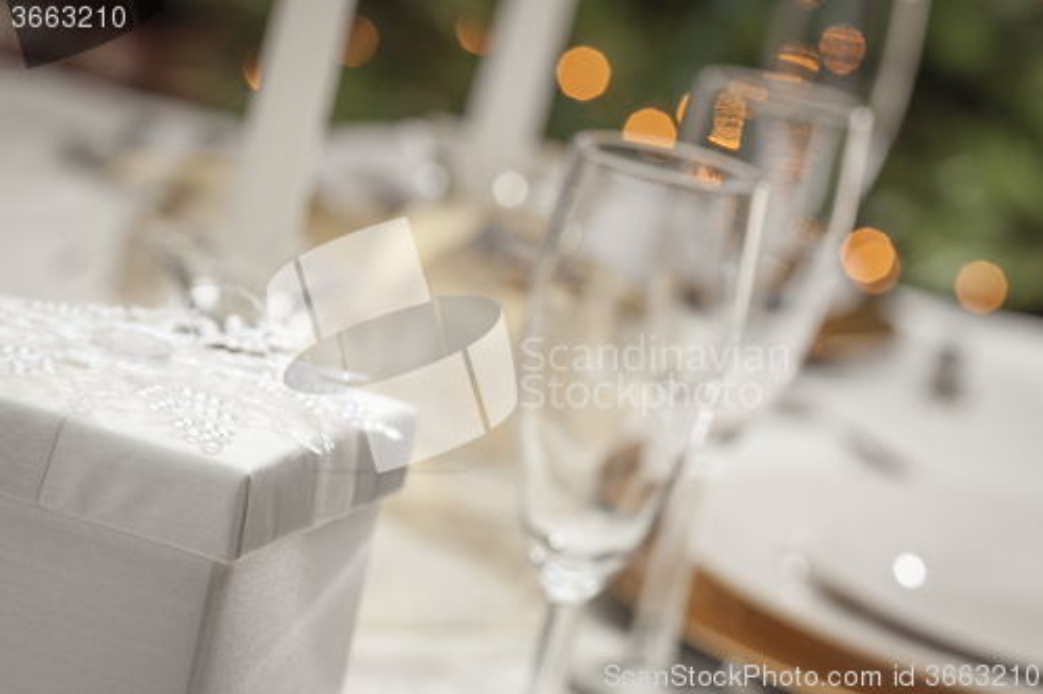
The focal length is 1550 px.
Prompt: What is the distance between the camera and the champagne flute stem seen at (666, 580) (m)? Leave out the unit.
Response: 0.515

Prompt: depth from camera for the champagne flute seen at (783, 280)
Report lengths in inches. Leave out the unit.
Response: 21.7

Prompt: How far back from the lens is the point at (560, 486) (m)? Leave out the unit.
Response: 0.434

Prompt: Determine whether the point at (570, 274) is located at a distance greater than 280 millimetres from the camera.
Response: Yes.

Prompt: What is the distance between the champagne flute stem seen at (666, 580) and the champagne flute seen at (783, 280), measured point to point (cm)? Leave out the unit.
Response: 11.7

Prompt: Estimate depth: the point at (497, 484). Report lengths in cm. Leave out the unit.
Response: 58.5

